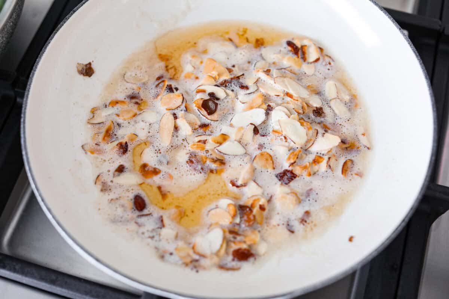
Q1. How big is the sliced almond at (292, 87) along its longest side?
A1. roughly 0.022 m

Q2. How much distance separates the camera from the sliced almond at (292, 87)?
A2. roughly 0.368 m

